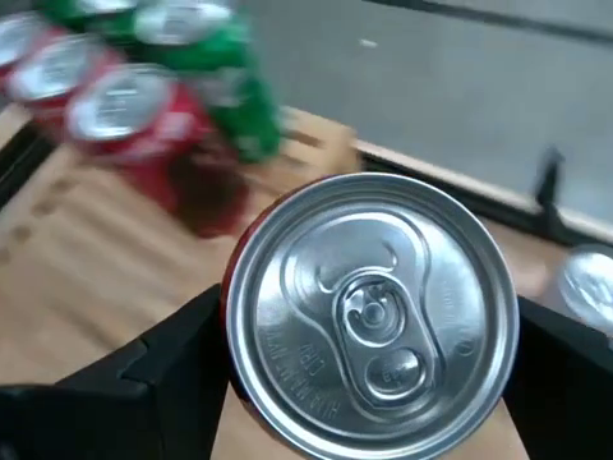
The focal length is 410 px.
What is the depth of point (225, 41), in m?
0.246
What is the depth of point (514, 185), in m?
1.387
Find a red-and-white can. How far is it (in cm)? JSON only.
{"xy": [18, 33], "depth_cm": 28.3}
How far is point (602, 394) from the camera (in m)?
0.064
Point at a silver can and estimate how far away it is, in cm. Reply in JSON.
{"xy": [373, 311], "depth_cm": 7.3}
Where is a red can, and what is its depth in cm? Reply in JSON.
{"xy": [139, 123], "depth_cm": 21.3}
